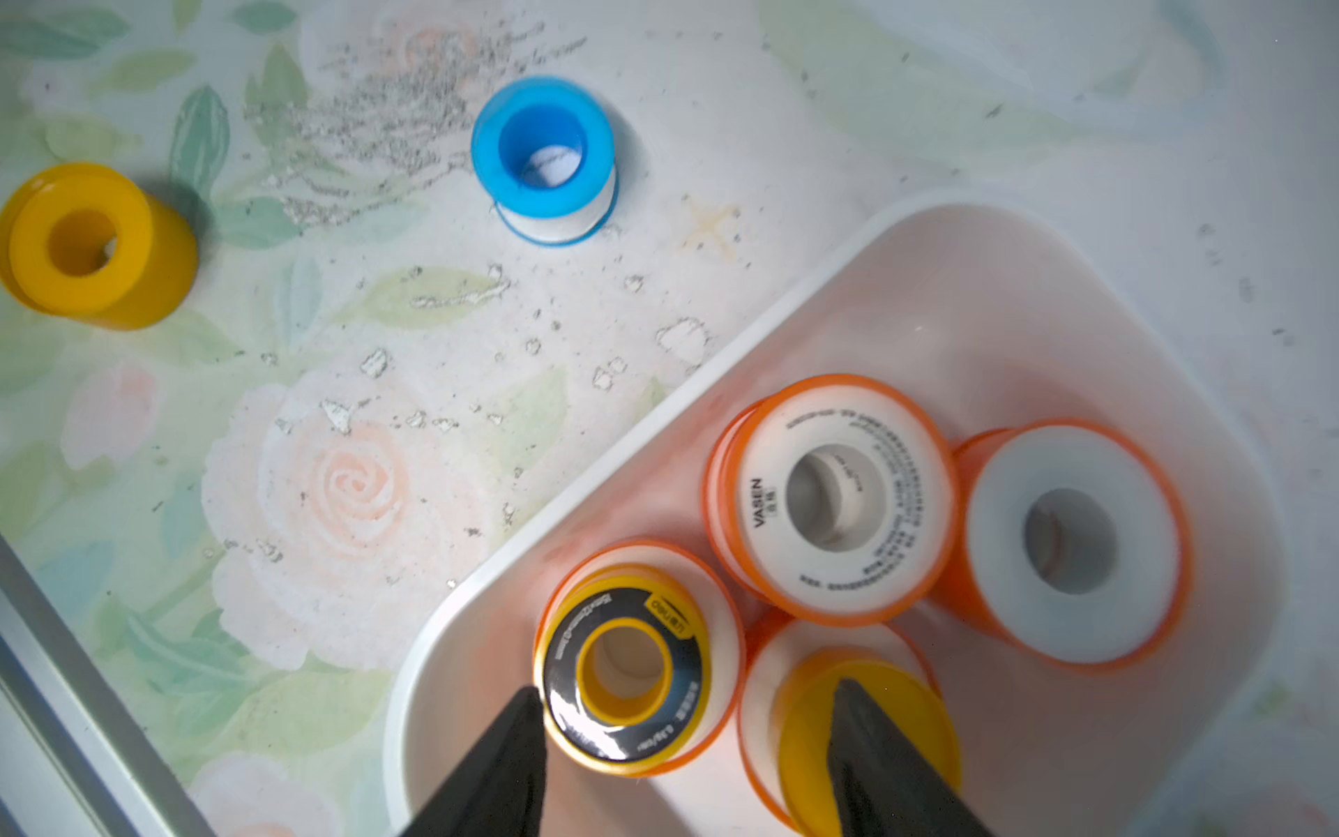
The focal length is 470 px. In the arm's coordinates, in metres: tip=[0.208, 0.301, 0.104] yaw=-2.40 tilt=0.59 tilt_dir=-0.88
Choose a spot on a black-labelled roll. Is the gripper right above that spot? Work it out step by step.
Black-labelled roll: pixel (624, 660)
Spot straight below the gripper: (673, 633)
Gap right in the image ≈ -0.016 m
Gap up in the image ≈ -0.010 m
Image right, in the arm's axes = (cos(yaw), sin(yaw)) = (cos(-2.40), sin(-2.40)) = (-0.737, -0.675)
Image up, in the arm's axes = (-sin(yaw), cos(yaw)) = (0.675, -0.737)
Move = gap right * image right + gap up * image up = -0.016 * (-0.737, -0.675) + (-0.010) * (0.675, -0.737) = (0.005, 0.018) m
Target = tip + move = (0.208, 0.301) + (0.005, 0.018) = (0.213, 0.319) m
Distance to move = sqrt(0.005^2 + 0.018^2) = 0.019 m
Lined up (within 0.02 m)? 0.019 < 0.02, so yes
